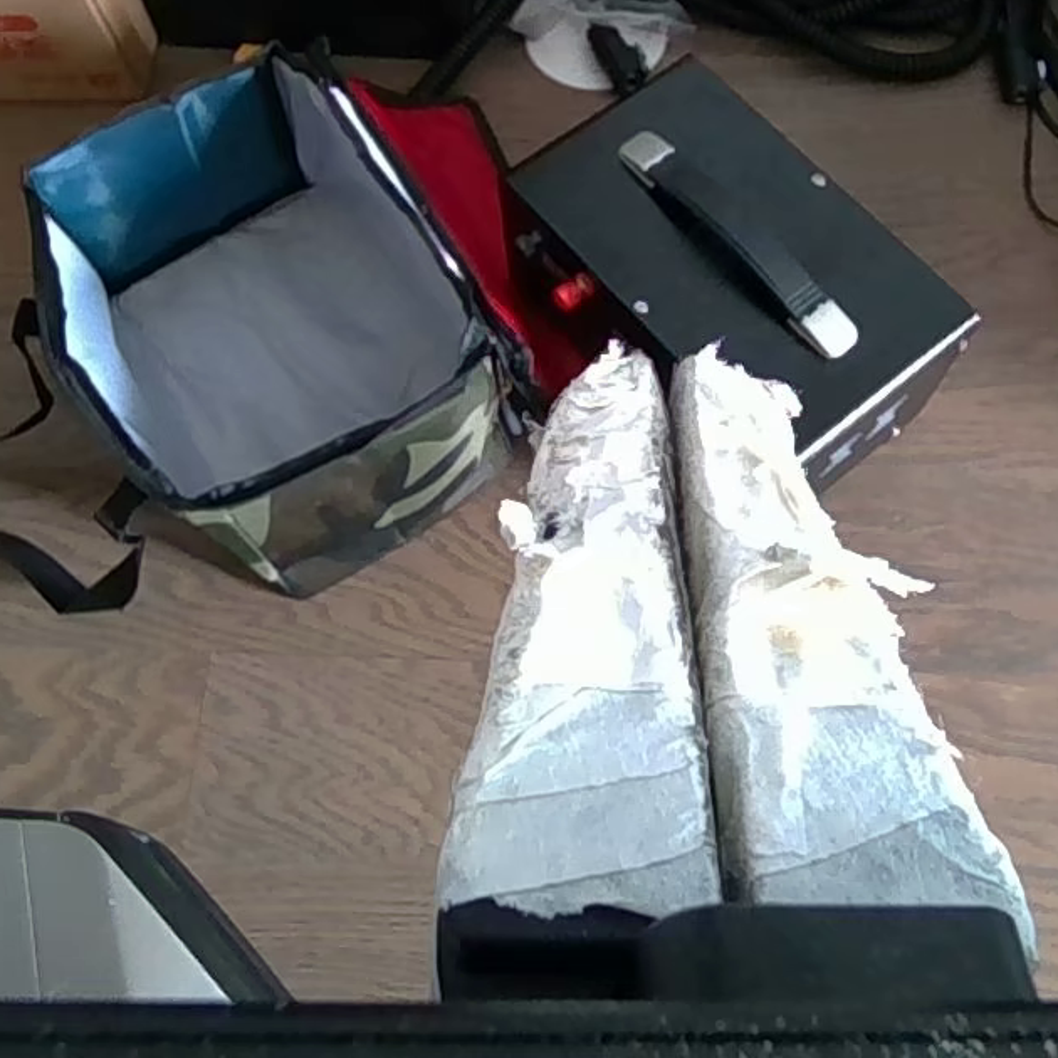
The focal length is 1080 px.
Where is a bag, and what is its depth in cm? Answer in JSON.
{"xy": [303, 358], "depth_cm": 80.2}
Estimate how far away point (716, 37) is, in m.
0.918
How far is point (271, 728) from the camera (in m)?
0.705
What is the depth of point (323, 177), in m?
0.812
